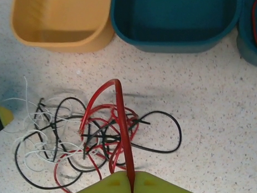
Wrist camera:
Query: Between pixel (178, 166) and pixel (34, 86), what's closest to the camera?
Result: Pixel (178, 166).
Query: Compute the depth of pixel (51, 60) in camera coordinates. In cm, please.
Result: 38.6 cm.
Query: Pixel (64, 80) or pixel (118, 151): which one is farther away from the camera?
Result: Pixel (64, 80).
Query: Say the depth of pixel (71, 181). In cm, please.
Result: 34.2 cm.
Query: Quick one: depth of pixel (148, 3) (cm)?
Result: 35.3 cm.
